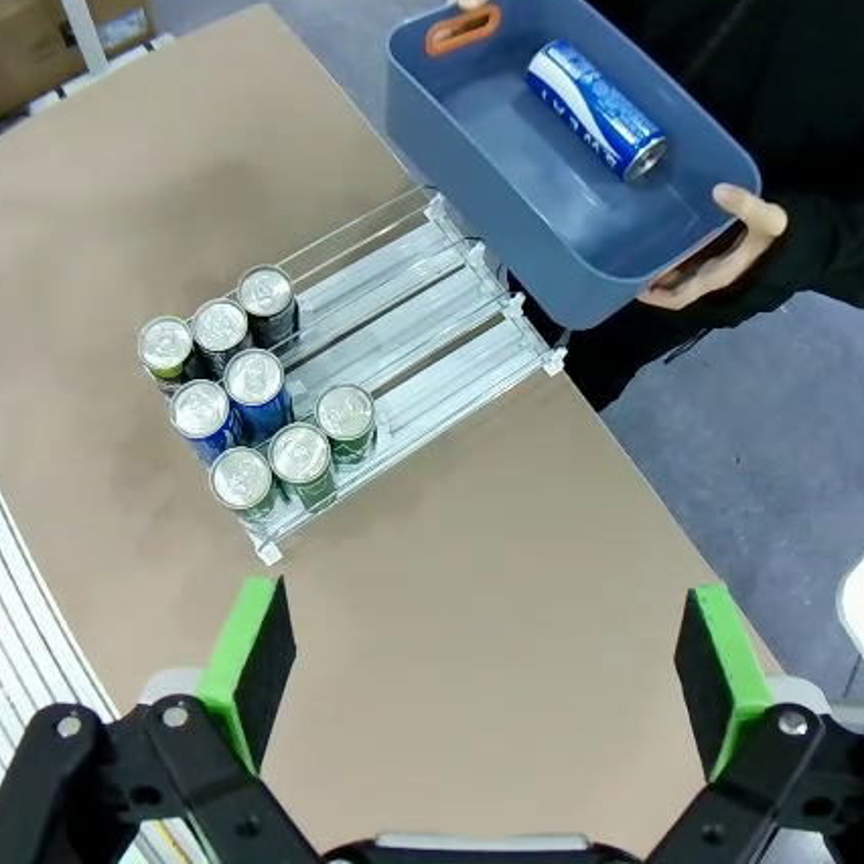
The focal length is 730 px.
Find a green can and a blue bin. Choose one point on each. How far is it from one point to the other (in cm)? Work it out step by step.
Green can: pixel (299, 449), depth ≈ 59.5 cm
Blue bin: pixel (605, 244), depth ≈ 60.1 cm
Gap across the image ≈ 30.9 cm
Depth gap = 60.1 − 59.5 = 0.6 cm
Distance = √(gap across the image² + depth gap²) = √(30.9² + 0.6²) = 30.9 cm
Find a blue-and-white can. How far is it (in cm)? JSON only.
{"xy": [615, 128], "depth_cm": 57.0}
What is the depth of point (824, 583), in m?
1.741
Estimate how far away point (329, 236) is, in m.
0.817
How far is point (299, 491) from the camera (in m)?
0.607
